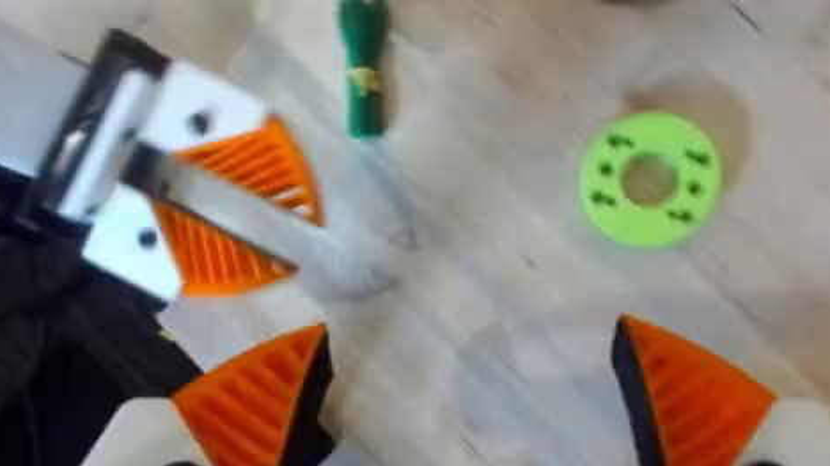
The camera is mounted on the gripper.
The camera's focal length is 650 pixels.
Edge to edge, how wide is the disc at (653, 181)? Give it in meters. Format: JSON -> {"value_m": 0.088}
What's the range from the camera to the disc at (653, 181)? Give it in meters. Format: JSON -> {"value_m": 0.439}
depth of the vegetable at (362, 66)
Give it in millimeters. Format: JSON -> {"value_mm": 453}
